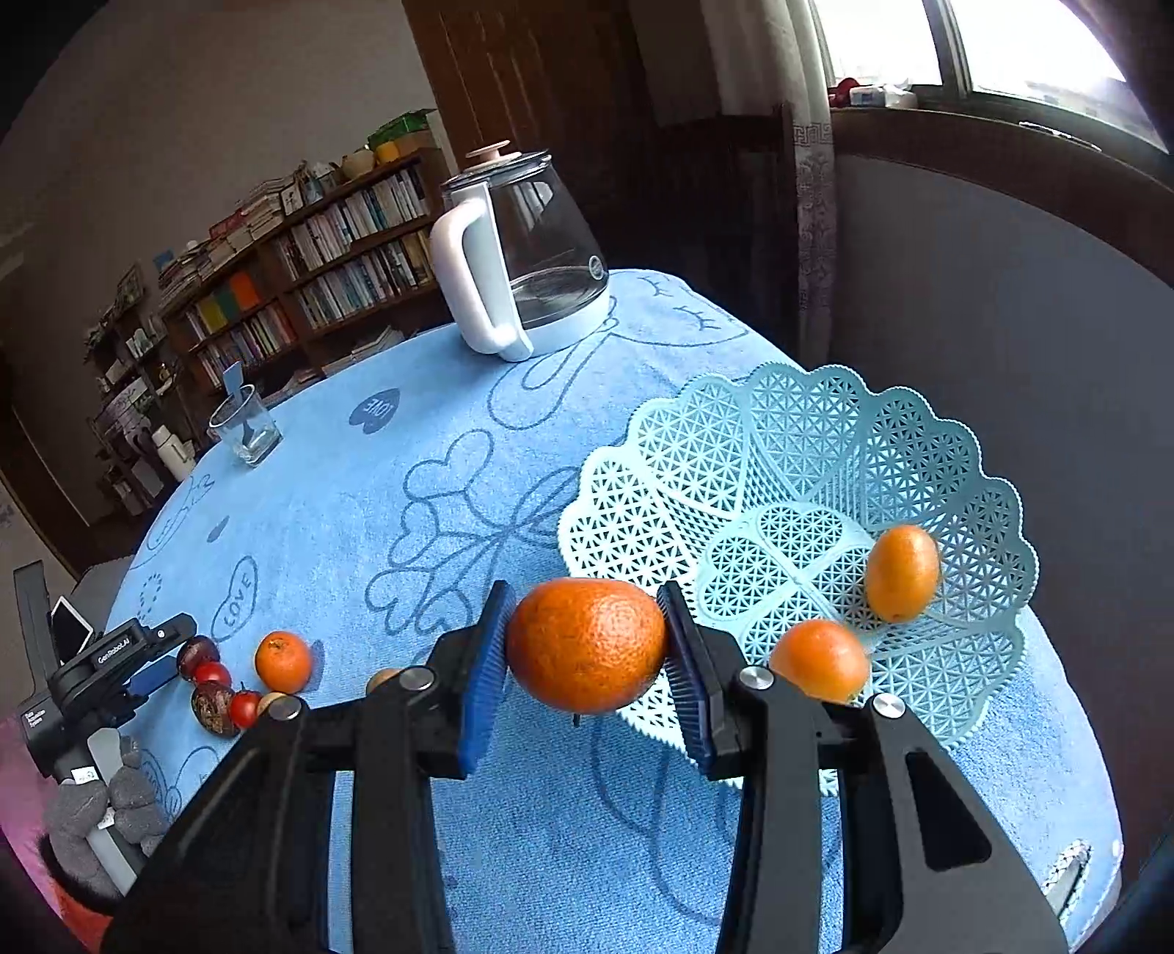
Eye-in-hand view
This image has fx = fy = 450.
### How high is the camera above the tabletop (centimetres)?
19.6 centimeters

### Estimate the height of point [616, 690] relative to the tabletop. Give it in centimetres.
9.9 centimeters

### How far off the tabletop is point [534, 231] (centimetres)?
10.8 centimeters

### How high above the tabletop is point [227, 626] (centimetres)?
0.0 centimeters

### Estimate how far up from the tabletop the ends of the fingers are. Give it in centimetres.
8.1 centimeters

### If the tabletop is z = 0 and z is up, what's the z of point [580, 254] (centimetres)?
7.4 centimeters

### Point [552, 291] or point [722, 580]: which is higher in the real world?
point [552, 291]

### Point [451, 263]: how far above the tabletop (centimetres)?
12.0 centimeters

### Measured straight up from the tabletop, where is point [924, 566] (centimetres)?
3.5 centimeters

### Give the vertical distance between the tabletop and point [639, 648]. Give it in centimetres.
10.3 centimeters

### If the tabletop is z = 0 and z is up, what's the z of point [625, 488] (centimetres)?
3.2 centimeters

